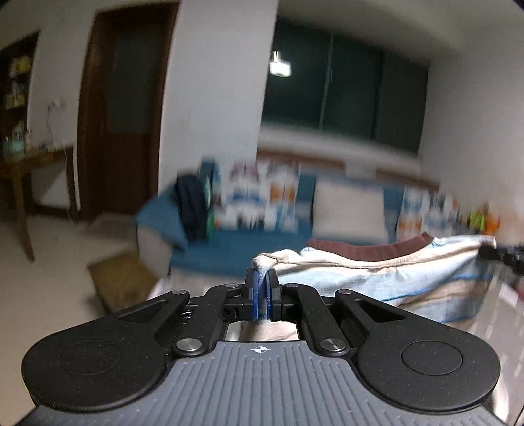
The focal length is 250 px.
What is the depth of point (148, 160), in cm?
206.4
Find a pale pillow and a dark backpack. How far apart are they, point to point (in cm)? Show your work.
Pale pillow: at (348, 213), depth: about 174.5 cm
Dark backpack: at (188, 196), depth: about 122.4 cm
Offset across the image: about 102.5 cm
Depth offset = 174.5 - 122.4 = 52.1 cm
Total distance = sqrt(offset across the image^2 + depth offset^2) = sqrt(102.5^2 + 52.1^2) = 115.0 cm
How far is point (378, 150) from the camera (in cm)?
252.3
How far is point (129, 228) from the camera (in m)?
2.03
